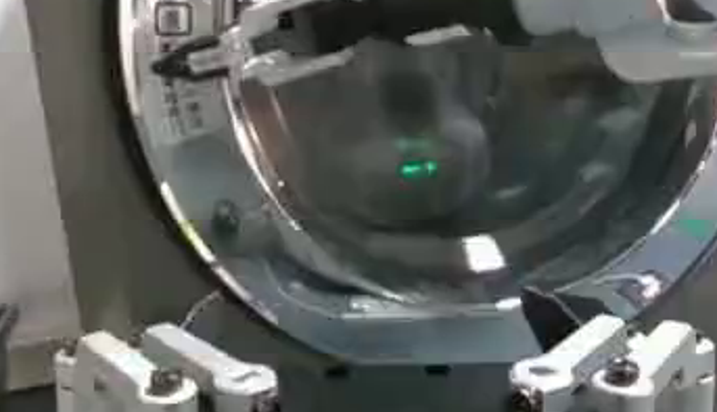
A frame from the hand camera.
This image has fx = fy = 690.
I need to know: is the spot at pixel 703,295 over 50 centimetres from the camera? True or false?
true
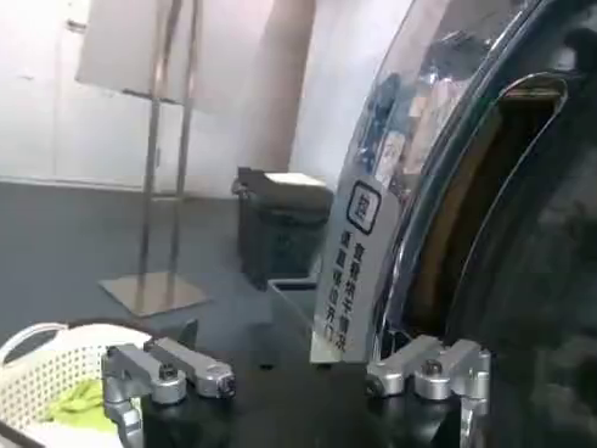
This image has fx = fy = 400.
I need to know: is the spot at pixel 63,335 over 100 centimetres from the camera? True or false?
false
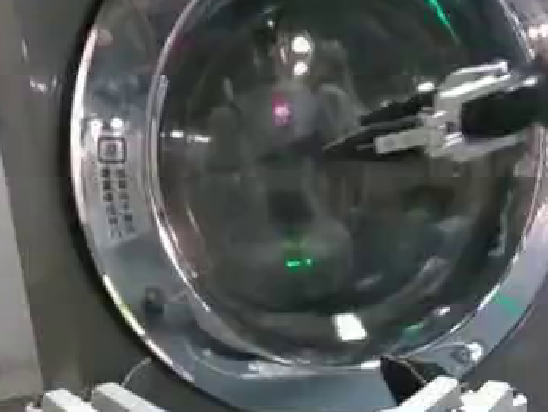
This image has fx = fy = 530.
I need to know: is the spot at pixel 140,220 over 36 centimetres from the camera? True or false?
true
